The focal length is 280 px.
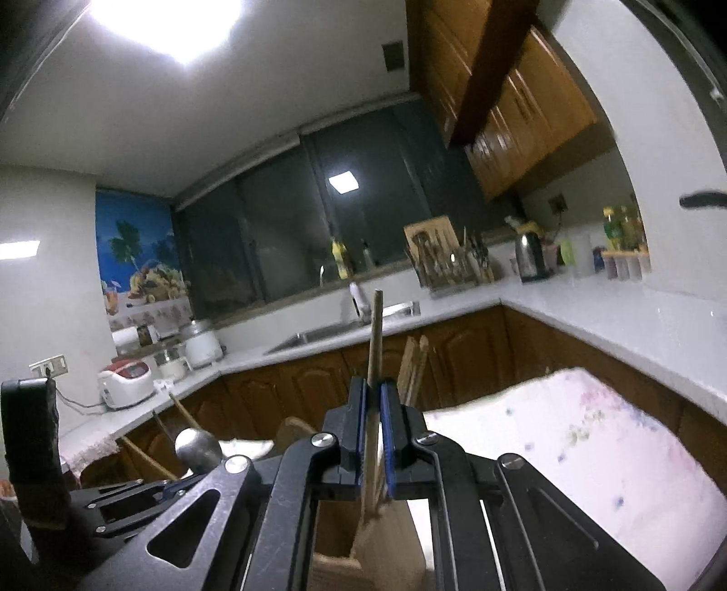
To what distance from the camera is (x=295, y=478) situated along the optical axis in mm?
60

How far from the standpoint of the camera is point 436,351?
1.163 meters

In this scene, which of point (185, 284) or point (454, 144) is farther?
point (185, 284)

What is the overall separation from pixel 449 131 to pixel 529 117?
75.9cm

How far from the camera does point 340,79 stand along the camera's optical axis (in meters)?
1.320

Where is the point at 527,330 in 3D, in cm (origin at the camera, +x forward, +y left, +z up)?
(85.4, -54.9, -6.7)

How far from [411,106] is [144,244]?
2285mm

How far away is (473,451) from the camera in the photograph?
0.334 metres

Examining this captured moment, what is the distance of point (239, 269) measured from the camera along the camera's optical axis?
202.7 centimetres

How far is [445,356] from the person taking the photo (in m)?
1.160

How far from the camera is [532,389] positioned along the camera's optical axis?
40.2cm

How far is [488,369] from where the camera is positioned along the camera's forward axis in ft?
3.757

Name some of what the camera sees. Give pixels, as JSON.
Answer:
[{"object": "chopstick", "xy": [375, 337]}]

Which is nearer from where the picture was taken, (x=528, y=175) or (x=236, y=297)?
(x=528, y=175)

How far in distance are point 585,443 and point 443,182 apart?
1.822 m

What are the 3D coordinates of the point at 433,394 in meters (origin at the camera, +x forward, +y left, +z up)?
(1.194, -0.294, -0.374)

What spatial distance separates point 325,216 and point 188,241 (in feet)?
4.268

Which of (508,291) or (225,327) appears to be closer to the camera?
(508,291)
